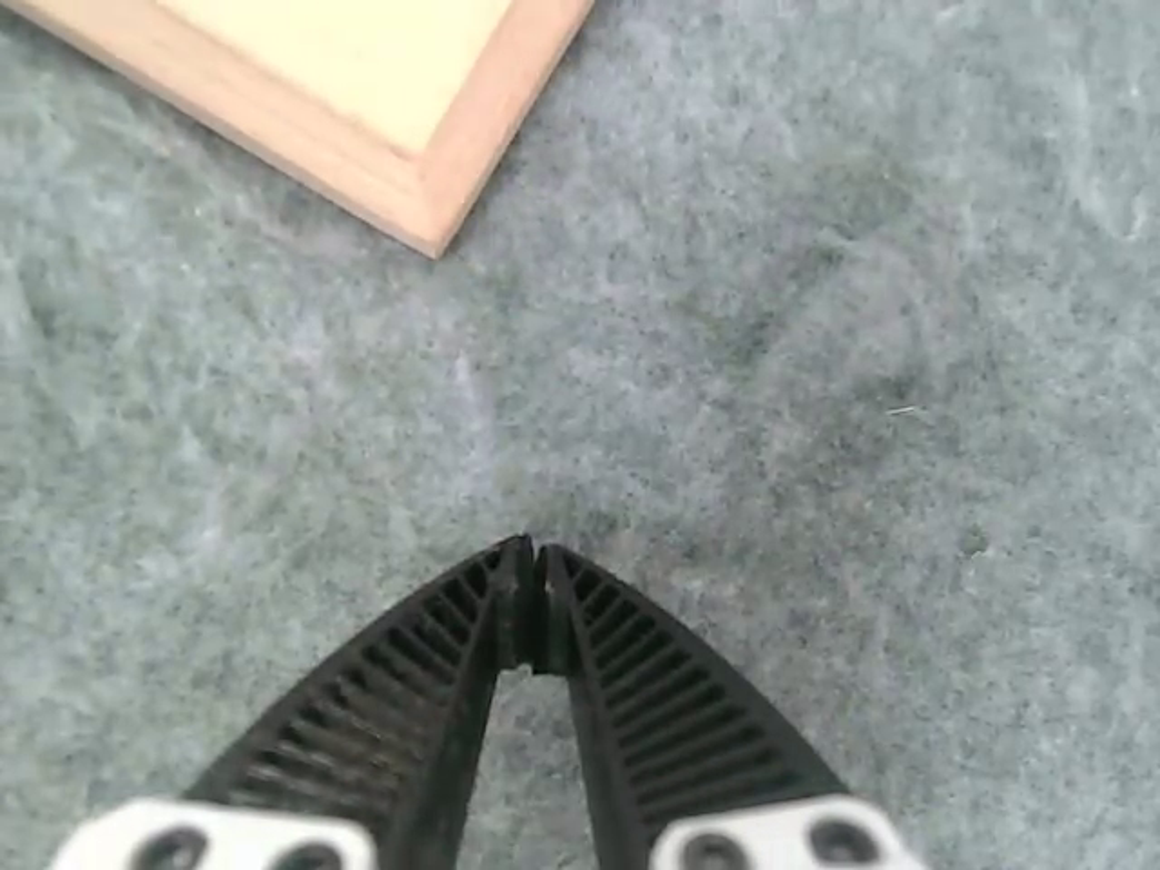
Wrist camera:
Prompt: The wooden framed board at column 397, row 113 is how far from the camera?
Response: 12.9 cm

